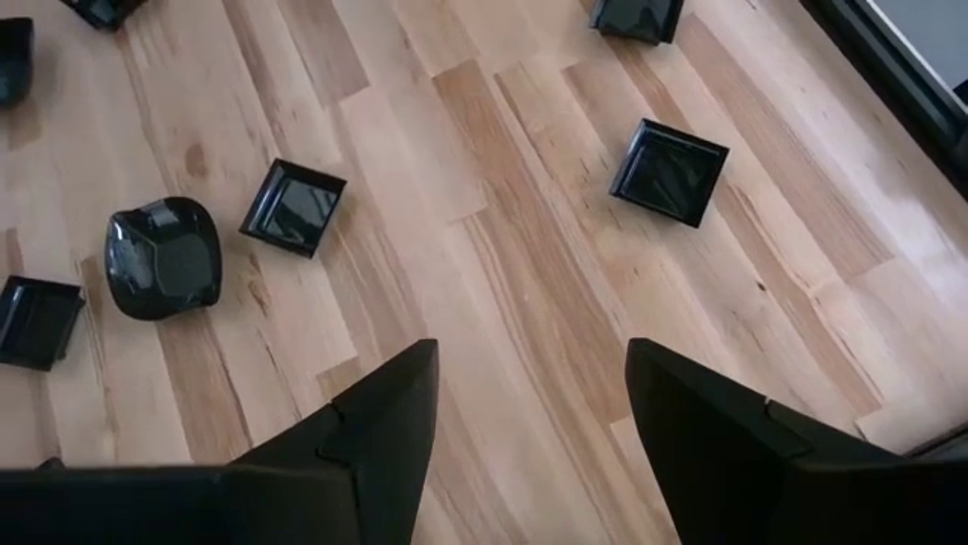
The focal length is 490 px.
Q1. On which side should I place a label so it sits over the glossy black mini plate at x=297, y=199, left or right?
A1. left

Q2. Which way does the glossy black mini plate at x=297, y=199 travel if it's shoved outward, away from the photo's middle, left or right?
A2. left

